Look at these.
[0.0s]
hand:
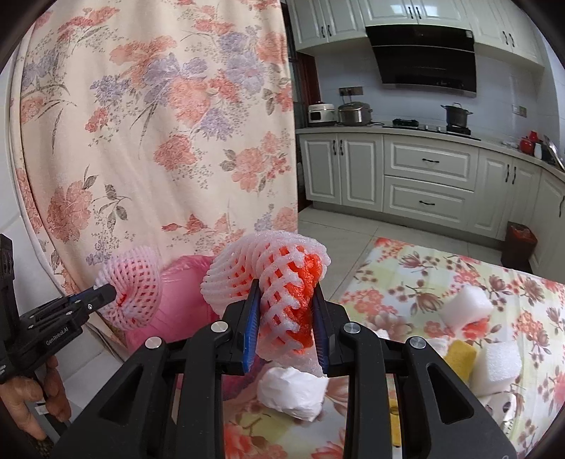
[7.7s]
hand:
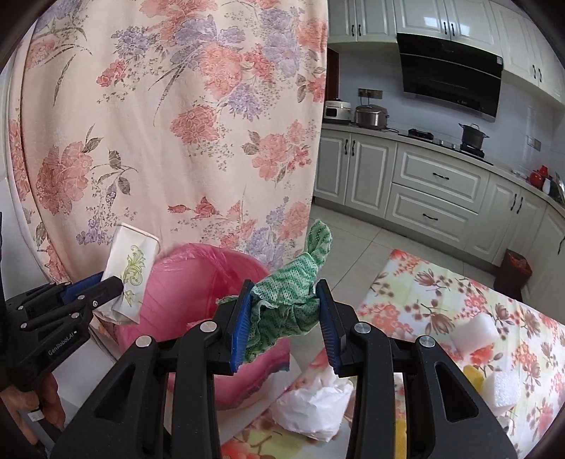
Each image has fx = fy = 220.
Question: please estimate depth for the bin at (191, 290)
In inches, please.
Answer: 14.9 inches.

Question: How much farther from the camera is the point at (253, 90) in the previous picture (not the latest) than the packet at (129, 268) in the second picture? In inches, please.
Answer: 11.6 inches.

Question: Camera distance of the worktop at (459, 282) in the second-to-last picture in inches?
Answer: 12.5 inches.

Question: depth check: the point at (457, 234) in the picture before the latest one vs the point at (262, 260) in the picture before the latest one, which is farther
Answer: The point at (457, 234) in the picture before the latest one.

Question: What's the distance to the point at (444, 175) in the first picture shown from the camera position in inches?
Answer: 47.0 inches.

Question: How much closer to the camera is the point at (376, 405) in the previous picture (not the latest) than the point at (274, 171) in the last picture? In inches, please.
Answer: 18.2 inches.

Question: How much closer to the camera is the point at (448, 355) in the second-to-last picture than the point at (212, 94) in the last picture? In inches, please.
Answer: 4.3 inches.

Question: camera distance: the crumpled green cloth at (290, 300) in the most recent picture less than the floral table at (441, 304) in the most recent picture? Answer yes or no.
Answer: Yes.

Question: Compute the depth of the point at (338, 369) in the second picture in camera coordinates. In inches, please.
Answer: 2.5 inches.

